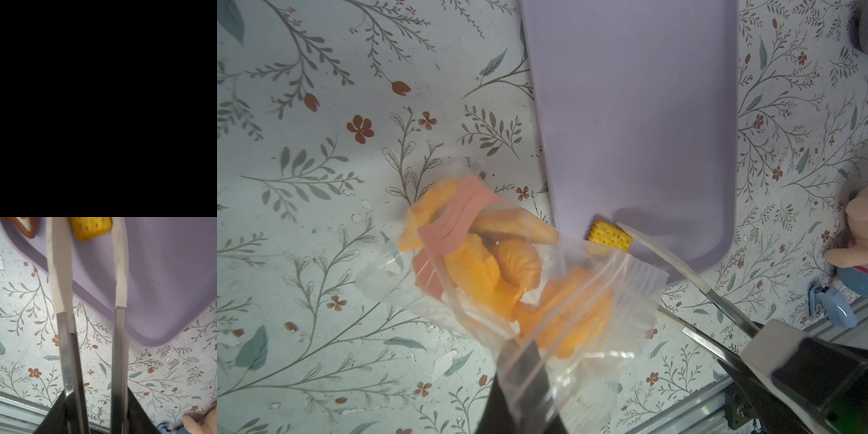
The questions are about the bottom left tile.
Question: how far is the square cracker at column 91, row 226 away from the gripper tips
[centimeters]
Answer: 12.6 centimeters

